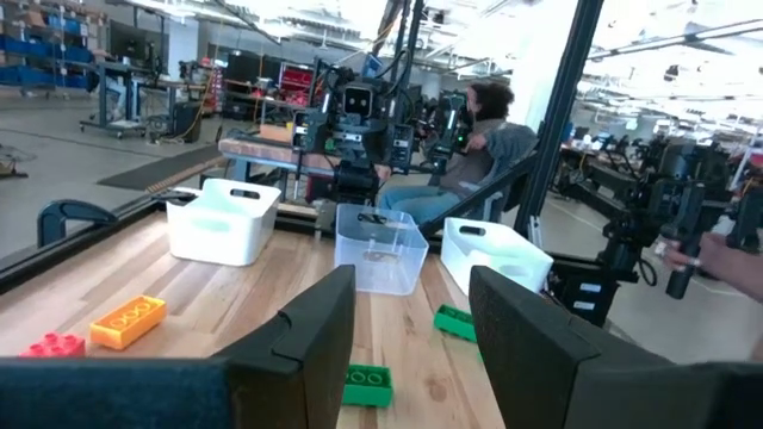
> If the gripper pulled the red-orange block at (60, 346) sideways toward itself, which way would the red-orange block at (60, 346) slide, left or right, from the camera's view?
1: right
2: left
1
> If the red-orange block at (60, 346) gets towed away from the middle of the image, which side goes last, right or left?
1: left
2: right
2
